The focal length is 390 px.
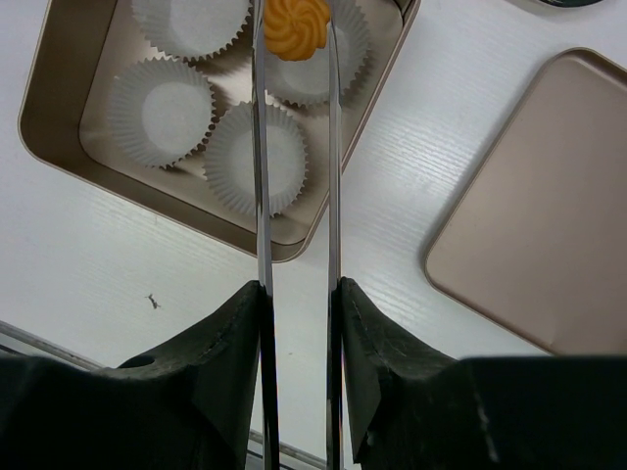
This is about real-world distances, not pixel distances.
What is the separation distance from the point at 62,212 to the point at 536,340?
14.71 inches

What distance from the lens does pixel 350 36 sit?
9.60 inches

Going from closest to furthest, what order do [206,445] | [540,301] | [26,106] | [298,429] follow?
[206,445]
[26,106]
[540,301]
[298,429]

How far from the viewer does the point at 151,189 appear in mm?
276

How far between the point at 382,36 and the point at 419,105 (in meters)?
0.051

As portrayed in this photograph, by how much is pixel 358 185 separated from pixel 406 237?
5.2 cm

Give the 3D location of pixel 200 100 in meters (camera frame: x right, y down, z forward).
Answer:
(-0.078, -0.094, 0.262)

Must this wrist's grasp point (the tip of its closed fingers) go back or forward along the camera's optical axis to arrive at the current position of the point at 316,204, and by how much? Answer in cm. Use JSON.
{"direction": "forward", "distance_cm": 13.0}

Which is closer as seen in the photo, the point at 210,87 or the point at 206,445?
the point at 206,445

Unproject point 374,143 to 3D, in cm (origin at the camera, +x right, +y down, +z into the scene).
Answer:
(4.1, -6.6, 27.1)

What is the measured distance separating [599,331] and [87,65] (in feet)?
1.358

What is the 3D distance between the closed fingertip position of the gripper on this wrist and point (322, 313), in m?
0.156

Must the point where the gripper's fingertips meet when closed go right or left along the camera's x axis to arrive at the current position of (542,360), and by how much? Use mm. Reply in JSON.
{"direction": "right", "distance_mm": 25}

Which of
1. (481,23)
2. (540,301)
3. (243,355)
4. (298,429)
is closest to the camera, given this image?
(243,355)

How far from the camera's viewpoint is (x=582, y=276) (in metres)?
0.283

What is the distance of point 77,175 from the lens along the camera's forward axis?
22.5cm

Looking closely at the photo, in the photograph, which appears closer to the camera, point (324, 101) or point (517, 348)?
point (324, 101)

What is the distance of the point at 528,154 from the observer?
0.266 metres

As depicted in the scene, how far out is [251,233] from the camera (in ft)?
0.921

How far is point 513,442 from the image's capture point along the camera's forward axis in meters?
0.030

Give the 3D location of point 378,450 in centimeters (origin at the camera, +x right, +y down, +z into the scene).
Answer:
(1.0, 3.5, 6.2)

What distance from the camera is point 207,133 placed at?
24.9cm

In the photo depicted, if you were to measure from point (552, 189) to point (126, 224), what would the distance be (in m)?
0.311

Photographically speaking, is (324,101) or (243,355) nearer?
(243,355)

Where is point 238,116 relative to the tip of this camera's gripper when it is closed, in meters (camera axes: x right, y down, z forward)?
(-0.045, -0.098, 0.102)

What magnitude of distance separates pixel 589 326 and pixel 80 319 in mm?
397

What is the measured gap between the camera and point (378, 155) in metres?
0.273
